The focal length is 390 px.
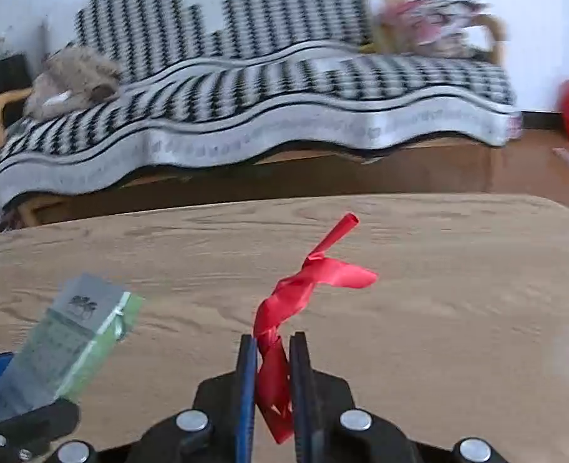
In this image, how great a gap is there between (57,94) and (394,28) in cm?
129.3

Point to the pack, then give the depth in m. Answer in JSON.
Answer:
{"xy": [65, 338], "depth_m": 0.168}

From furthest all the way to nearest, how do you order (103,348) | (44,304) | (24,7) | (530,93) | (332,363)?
(530,93)
(24,7)
(44,304)
(332,363)
(103,348)

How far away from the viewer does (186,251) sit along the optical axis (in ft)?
1.543

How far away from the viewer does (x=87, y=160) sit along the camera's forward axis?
100.8 cm

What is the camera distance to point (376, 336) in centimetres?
32.9

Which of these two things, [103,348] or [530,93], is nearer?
[103,348]

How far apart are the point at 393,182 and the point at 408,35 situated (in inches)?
23.88

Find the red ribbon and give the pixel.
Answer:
[277,345]

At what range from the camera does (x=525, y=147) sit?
1662mm

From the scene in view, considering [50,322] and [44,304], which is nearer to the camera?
[50,322]

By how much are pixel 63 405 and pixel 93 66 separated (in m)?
1.488

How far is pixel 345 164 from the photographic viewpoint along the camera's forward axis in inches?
64.58

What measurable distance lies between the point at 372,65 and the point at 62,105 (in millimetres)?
1020

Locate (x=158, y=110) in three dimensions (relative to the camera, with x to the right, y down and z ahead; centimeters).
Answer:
(-34.7, -34.2, 99.6)

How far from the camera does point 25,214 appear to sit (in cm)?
117.3

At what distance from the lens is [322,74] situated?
1004 millimetres

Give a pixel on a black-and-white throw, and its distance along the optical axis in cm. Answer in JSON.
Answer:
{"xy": [271, 95], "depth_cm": 98.0}

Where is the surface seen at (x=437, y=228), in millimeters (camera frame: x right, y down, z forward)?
(188, -6, 447)

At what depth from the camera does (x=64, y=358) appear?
0.159 m
